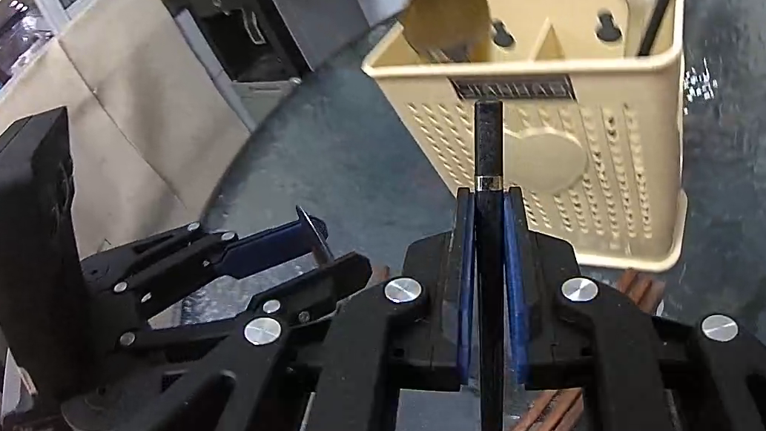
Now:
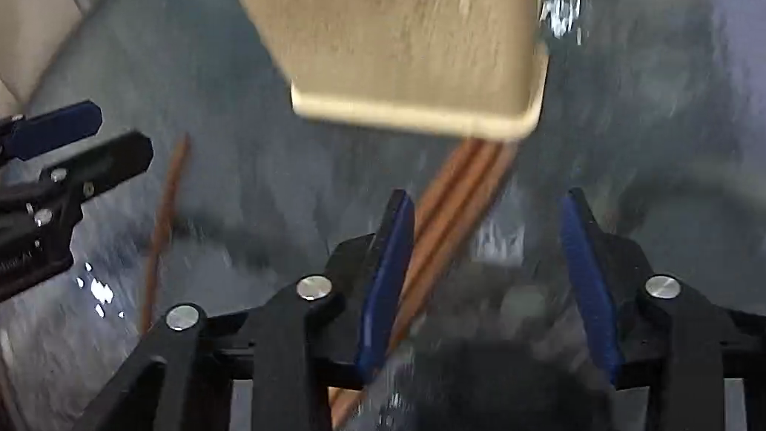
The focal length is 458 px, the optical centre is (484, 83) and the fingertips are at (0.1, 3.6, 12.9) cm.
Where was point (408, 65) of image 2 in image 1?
[579, 227]
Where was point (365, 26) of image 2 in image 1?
[546, 205]
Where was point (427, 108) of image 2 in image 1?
[593, 254]
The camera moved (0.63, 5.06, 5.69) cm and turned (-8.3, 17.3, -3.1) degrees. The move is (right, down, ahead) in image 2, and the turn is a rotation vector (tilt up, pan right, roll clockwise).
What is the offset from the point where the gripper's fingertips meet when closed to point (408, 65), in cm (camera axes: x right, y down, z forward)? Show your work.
Match in image 1: (579, 227)
Lens distortion: too large to triangulate
Depth ≈ 19.4 cm
Right of the camera = (x - centre x) * depth / focal length = (408 - 484) * 19.4 / 458 = -3.2 cm
Down from the camera = (y - centre y) * depth / focal length = (65 - 83) * 19.4 / 458 = -0.8 cm
Offset = (right, down, depth) - fingertips = (-3.2, -0.8, 19.4) - (0.1, 3.6, 12.9) = (-3.3, -4.4, 6.5) cm
Is that point where the fingertips would close? no
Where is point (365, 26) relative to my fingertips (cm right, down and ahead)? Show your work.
Match in image 1: (546, 205)
Lens distortion: small
With the camera's turn undone = (546, 205) rotated by (8.3, -17.3, 3.1) degrees = (402, 136)
Disparity in y = 136 - 26 = 110 px
Pixels from centre = 136 - 83 = 53 px
Depth = (focal length * move down - pixels from centre * move ahead) / disparity = (458 * 5.06 - 53 * 5.69) / 110 = (2317.48 - 301.57) / 110 = 2015.91 / 110 = 18.3 cm
Right of the camera = (x - centre x) * depth / focal length = (365 - 484) * 18.3 / 458 = -4.8 cm
Down from the camera = (y - centre y) * depth / focal length = (26 - 83) * 18.3 / 458 = -2.3 cm
Offset = (right, down, depth) - fingertips = (-4.8, -2.3, 18.3) - (0.1, 3.6, 12.9) = (-4.9, -5.9, 5.4) cm
Is that point where the fingertips would close? no
